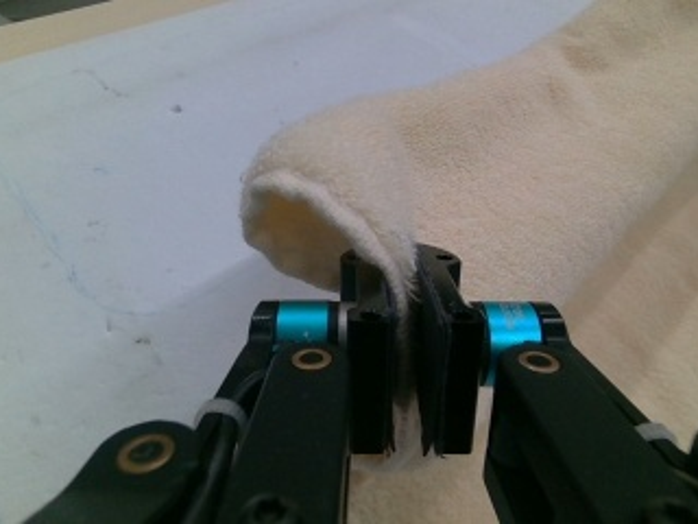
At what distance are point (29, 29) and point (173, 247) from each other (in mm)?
211

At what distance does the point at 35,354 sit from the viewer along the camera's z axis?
16.9cm

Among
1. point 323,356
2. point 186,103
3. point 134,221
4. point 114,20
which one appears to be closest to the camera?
point 323,356

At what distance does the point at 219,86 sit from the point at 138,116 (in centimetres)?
5.2

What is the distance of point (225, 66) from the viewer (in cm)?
29.4

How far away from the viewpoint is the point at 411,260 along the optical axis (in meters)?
0.103

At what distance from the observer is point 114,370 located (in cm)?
16.9

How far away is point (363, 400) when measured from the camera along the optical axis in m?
0.082

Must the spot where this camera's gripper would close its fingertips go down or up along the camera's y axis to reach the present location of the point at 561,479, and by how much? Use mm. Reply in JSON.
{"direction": "down", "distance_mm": 17}

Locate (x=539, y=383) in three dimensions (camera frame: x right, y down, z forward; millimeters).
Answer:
(27, 17, 67)

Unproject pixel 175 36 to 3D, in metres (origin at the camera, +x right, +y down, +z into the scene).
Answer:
(-0.114, -0.148, 0.309)

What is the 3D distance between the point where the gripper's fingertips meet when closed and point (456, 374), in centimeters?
3.6

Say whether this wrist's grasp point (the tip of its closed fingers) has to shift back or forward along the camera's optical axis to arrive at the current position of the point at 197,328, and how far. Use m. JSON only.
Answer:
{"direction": "forward", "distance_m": 0.069}

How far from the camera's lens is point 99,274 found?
192 mm

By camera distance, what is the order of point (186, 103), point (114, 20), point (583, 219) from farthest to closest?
point (114, 20) → point (186, 103) → point (583, 219)

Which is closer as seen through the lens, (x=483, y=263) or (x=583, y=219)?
(x=483, y=263)

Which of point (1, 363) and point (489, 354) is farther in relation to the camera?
point (1, 363)

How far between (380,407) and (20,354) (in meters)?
0.150

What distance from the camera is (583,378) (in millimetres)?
68

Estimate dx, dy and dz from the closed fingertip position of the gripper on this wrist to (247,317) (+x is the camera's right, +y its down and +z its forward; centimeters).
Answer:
(-5.0, 1.5, 7.4)

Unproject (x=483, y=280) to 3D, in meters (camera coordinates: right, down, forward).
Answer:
(0.040, 0.006, 0.143)

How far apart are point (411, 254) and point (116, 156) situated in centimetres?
19.1

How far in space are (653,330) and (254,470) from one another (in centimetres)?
21.2

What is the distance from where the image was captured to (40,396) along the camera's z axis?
0.161 meters

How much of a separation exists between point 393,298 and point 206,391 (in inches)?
3.98

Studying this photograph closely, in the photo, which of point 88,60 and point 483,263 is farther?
point 88,60

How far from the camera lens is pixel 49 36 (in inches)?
11.64
